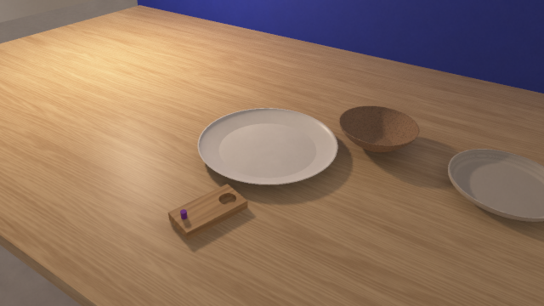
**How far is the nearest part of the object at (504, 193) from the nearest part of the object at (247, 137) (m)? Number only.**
0.193

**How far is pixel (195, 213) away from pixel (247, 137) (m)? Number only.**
0.245

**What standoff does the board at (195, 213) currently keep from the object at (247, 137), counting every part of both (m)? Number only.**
0.010

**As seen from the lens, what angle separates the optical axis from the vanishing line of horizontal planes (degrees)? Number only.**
34

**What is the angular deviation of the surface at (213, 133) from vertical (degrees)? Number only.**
67

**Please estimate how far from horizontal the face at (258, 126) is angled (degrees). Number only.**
3

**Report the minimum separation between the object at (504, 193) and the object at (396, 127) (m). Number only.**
0.070

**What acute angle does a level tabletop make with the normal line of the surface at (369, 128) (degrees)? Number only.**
54

